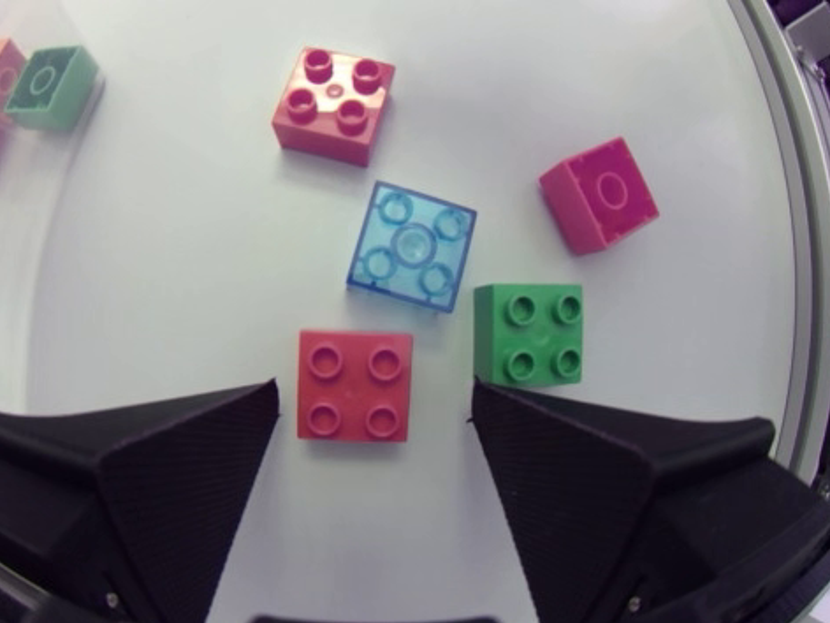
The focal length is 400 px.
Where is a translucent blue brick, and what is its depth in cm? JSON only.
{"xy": [415, 238], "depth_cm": 11.2}
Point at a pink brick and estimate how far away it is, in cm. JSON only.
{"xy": [595, 190], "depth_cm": 11.5}
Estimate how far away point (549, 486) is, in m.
0.061
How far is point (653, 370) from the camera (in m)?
0.133
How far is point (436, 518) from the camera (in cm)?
12.4
